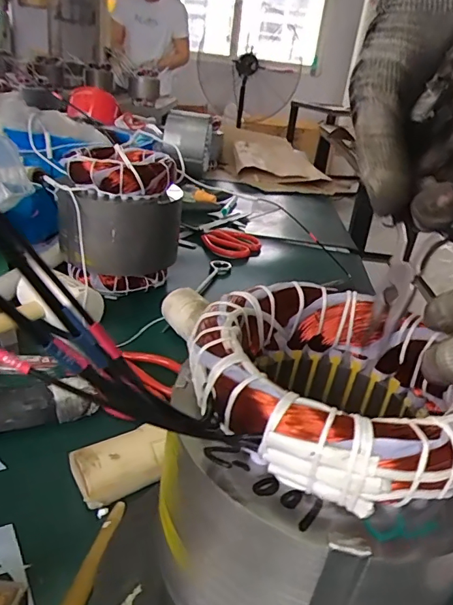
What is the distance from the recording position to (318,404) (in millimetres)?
162

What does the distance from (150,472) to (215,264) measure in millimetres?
405

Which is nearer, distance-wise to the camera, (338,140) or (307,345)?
(307,345)

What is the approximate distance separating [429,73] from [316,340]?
142mm

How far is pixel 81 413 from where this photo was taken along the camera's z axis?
0.38m

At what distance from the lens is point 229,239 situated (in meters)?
0.78

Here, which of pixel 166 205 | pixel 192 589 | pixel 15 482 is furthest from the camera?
pixel 166 205

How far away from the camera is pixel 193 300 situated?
1.616 ft

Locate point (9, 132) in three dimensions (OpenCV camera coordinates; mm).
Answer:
(-431, -338, 912)

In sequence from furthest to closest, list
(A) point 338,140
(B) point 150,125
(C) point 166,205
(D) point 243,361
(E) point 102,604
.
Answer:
1. (A) point 338,140
2. (B) point 150,125
3. (C) point 166,205
4. (E) point 102,604
5. (D) point 243,361

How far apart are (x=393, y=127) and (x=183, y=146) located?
0.96 meters

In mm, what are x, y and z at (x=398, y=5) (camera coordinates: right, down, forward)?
(76, -131, 202)

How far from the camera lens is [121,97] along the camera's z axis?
199.7cm

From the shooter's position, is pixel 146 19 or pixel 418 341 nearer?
pixel 418 341

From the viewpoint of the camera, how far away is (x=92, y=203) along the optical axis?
516 millimetres

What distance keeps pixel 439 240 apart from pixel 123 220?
38.9cm

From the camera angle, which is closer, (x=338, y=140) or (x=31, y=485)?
(x=31, y=485)

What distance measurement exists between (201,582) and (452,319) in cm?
16.3

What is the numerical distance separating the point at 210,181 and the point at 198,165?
2.11 inches

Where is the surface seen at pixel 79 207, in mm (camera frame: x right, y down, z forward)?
(-163, -106, 512)

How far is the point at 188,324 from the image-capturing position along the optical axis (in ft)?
1.56

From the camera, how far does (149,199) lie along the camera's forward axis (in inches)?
21.20

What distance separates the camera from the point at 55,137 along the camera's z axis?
0.91 metres
